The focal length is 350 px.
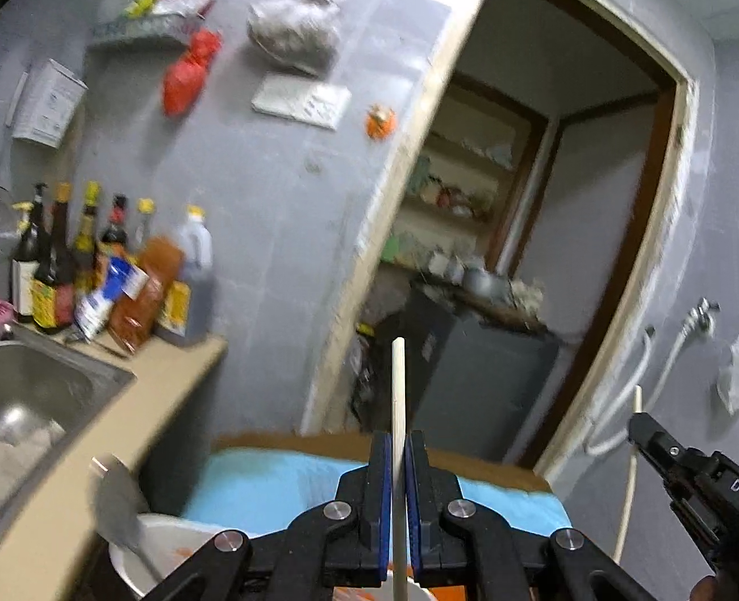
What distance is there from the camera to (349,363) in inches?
65.88

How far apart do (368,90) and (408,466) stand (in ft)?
2.248

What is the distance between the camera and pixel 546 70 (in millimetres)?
1587

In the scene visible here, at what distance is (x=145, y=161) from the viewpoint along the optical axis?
0.592 m

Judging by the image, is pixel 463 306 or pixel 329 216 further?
pixel 463 306

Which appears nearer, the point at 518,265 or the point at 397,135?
the point at 397,135

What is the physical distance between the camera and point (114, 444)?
0.313 metres

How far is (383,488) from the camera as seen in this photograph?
8.2cm

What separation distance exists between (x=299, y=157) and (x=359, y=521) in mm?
657

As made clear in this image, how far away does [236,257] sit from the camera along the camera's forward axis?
0.659m

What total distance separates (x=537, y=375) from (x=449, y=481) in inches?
51.27

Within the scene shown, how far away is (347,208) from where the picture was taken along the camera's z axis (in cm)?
65.7

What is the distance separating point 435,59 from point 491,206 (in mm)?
1531

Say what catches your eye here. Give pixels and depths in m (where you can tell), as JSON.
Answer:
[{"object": "pale wooden chopstick", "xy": [398, 388]}, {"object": "metal spoon", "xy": [115, 502]}, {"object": "doorway", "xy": [544, 240], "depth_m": 1.592}, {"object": "steel sink", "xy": [21, 388]}, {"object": "white bowl", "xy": [169, 542], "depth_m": 0.146}]

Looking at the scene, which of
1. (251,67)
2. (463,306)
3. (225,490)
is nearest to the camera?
(225,490)

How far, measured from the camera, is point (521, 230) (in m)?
1.839

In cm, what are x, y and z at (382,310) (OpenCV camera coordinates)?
(7.6, 6.0, 204.7)

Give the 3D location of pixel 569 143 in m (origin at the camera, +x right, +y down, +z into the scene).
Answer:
(1.053, -0.908, 1.551)
